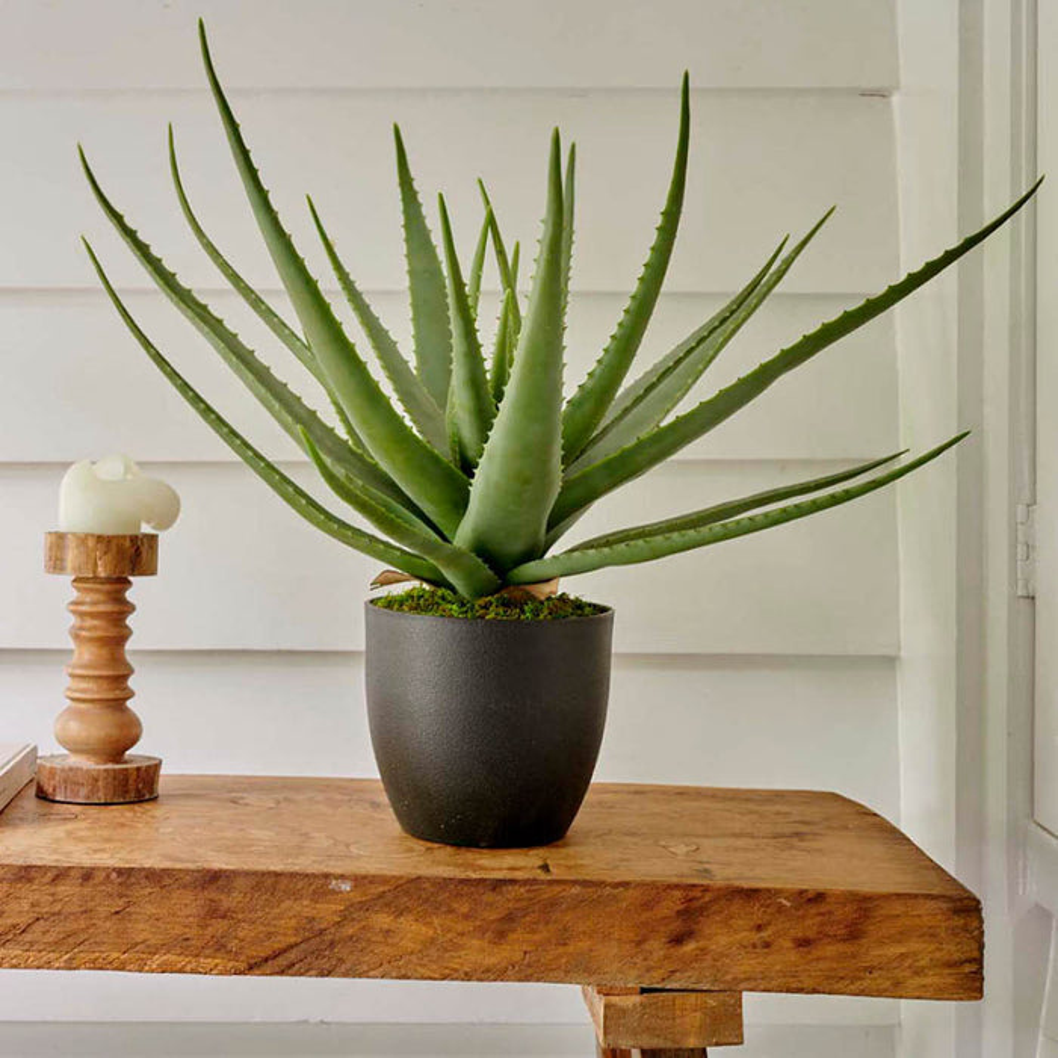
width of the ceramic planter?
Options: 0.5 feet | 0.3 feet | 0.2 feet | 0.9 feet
0.5 feet
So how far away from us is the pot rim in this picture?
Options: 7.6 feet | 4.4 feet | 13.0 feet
4.4 feet
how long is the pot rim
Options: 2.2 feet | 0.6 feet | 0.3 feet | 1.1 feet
0.6 feet
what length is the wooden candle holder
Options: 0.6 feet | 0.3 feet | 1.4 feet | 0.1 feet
0.6 feet
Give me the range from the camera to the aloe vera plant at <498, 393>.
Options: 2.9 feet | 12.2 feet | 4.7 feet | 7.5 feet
4.7 feet
